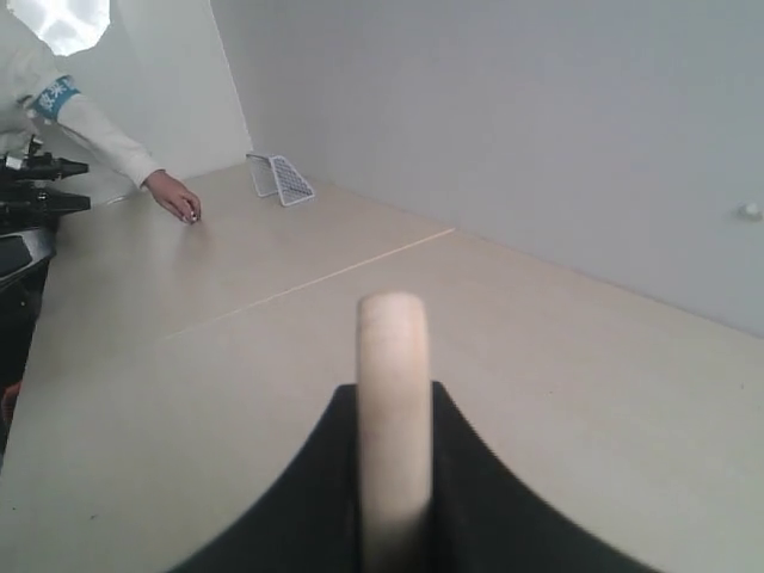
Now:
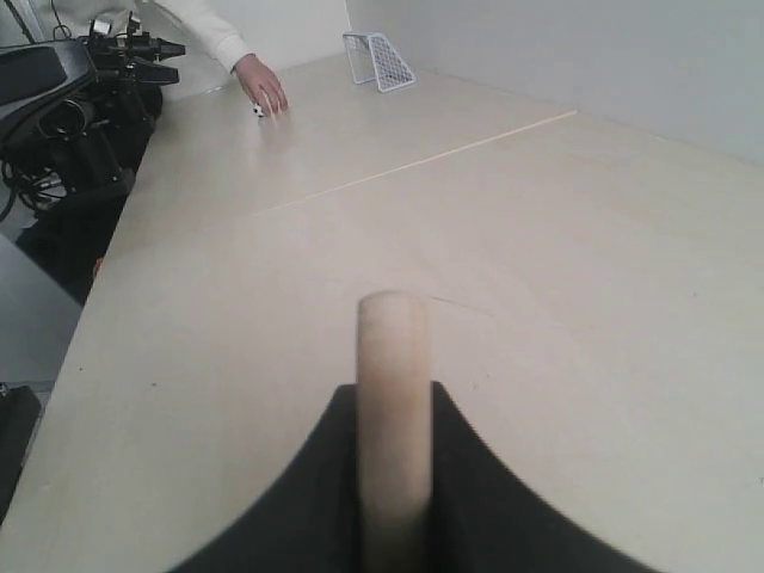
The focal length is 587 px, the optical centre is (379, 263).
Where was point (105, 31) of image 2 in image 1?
[17, 166]
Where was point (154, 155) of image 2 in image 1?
[59, 274]
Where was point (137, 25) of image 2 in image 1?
[39, 146]
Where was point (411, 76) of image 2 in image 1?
[311, 192]
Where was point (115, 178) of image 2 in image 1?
[23, 303]
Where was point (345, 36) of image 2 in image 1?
[248, 155]
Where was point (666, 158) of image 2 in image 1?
[526, 271]
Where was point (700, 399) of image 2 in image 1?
[556, 479]
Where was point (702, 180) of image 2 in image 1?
[553, 291]
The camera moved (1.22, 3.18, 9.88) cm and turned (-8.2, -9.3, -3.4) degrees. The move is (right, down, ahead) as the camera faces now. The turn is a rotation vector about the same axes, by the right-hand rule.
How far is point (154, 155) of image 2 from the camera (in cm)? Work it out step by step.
Match in image 1: (59, 274)
Lens distortion: small
Corrected for the turn = (59, 274) rotated by (8.2, 9.3, 3.4) degrees = (174, 176)
Shift in y = 176 − 155 = 21 px
Pixels from centre = 176 − 263 = -87 px
Depth = (focal length × move down − pixels from centre × move ahead) ÷ shift = (587 × 3.18 − (-87) × 9.88) ÷ 21 = (1866.66 − (-859.56)) ÷ 21 = 2726.22 ÷ 21 = 129.8 cm
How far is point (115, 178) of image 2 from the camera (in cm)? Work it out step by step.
Match in image 1: (23, 303)
Lens distortion: small
Corrected for the turn = (23, 303) rotated by (8.2, 9.3, 3.4) degrees = (143, 202)
Shift in x = 143 − 115 = 28 px
Pixels from centre = 143 − 379 = -236 px
Depth = (focal length × move right − pixels from centre × move ahead) ÷ shift = (587 × 1.22 − (-236) × 9.88) ÷ 28 = (716.14 − (-2331.68)) ÷ 28 = 3047.82 ÷ 28 = 108.9 cm
